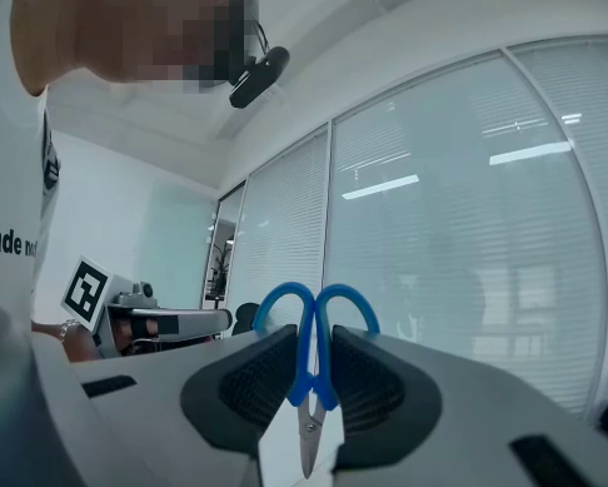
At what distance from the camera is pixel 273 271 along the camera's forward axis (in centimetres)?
116.8

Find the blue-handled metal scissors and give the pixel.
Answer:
[315, 311]

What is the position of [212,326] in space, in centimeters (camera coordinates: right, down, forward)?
(-10.2, 9.2, 19.1)

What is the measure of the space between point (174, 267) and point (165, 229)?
449 millimetres

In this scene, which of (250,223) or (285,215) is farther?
(250,223)

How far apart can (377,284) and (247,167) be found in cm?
169.7

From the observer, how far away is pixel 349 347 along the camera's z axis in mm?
83

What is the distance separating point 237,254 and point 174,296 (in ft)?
3.788

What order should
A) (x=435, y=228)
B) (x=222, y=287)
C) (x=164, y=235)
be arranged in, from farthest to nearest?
(x=222, y=287), (x=164, y=235), (x=435, y=228)

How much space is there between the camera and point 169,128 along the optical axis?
197.3cm

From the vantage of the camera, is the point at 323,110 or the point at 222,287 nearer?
the point at 323,110

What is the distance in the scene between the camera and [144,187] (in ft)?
5.917

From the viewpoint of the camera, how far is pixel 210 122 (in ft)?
6.932

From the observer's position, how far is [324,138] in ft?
3.594

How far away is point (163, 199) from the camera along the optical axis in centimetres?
194.4

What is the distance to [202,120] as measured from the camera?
7.226ft

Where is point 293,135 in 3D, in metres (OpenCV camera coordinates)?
(-0.086, -0.818, 1.326)

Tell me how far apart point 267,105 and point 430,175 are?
209.1 centimetres
